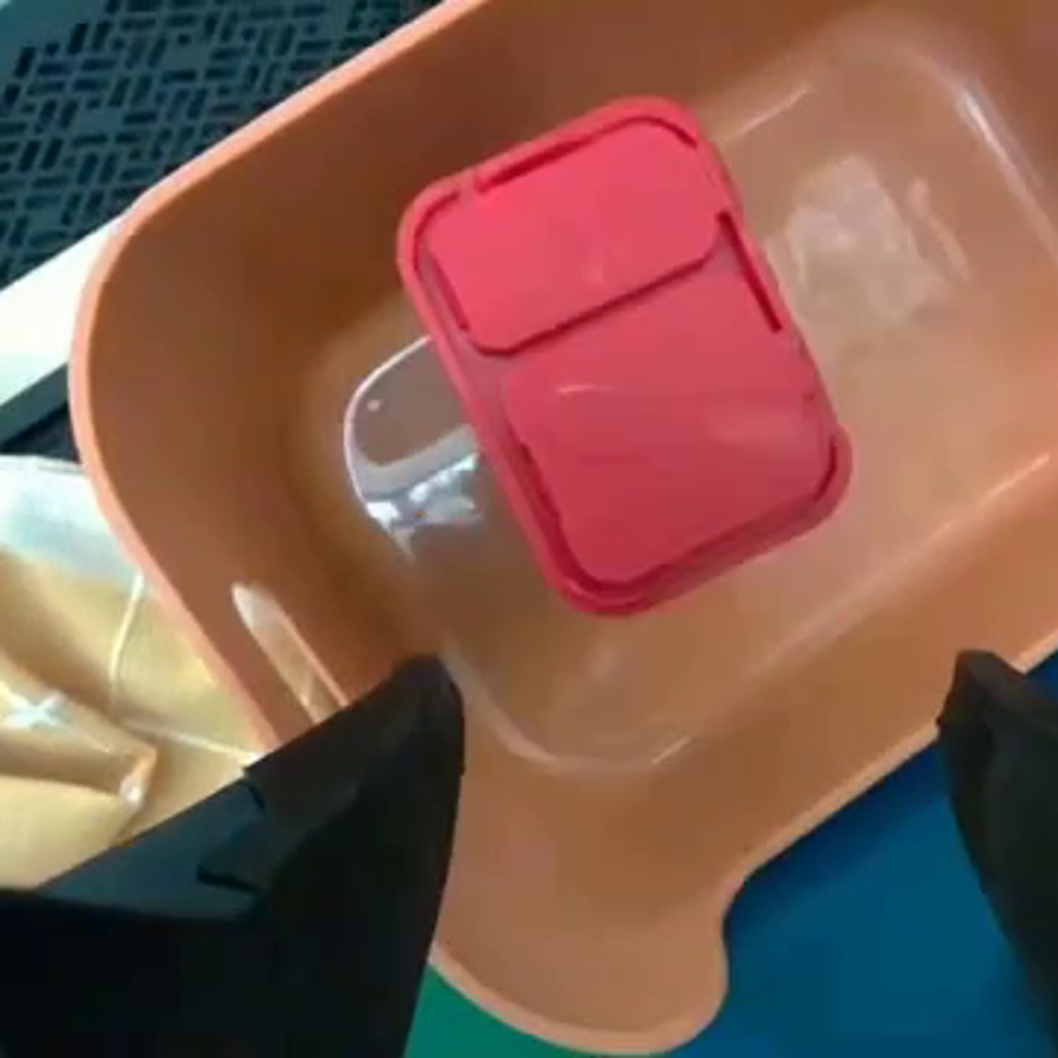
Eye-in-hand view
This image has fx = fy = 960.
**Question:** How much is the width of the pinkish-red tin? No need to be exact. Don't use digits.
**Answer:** Four centimetres

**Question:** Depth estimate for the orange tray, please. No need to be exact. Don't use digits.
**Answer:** Fourteen centimetres

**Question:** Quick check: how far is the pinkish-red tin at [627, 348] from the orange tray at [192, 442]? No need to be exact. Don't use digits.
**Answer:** Six centimetres

